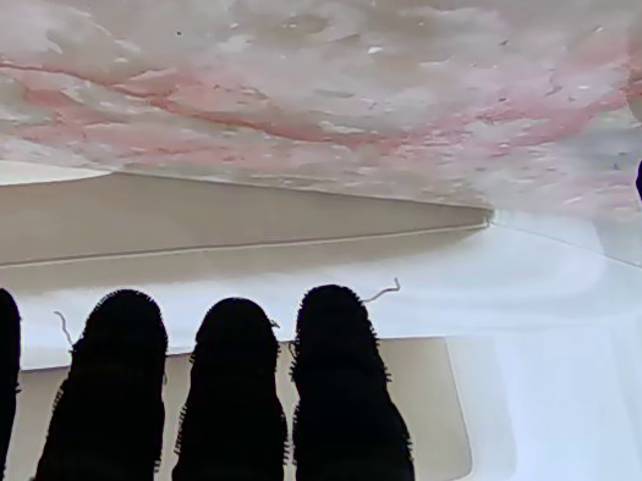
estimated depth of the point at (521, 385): 0.68 metres
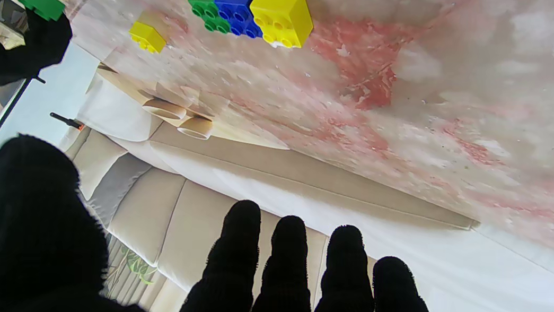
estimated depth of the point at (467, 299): 0.42 metres
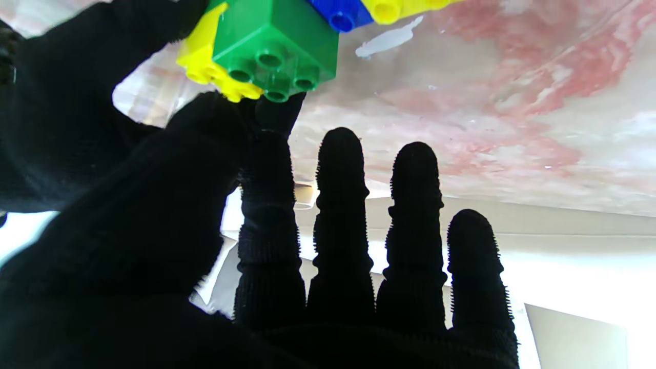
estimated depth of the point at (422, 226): 0.13 metres
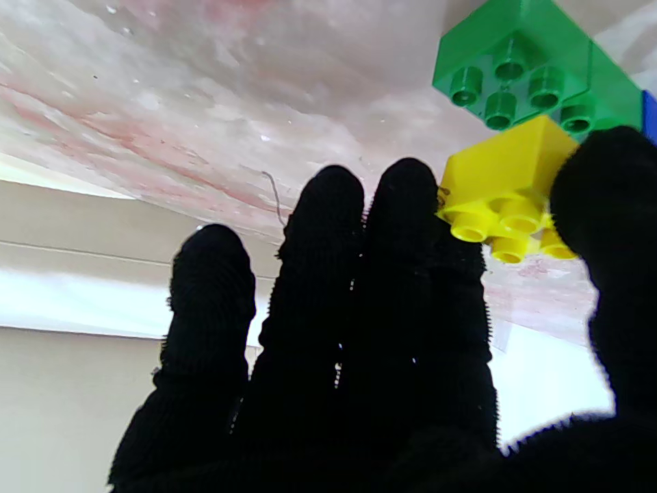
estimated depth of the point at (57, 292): 0.38 metres
